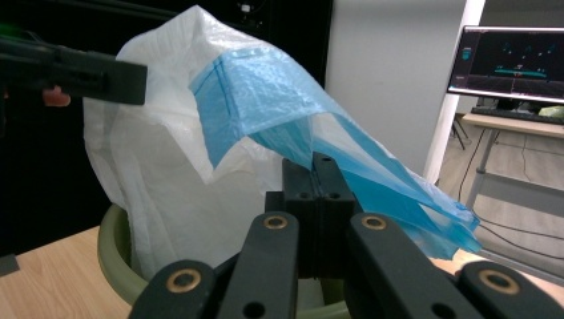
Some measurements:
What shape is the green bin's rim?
The green bin's rim is round.
In this photo, does the surface at (72, 144) lie less than 2.5 feet from the point the shot was taken from? Write 1 for yes and 0 for no.
0
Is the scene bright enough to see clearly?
Yes, it's well lit overall.
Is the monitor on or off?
The monitor is on, showing a mostly dark screen.
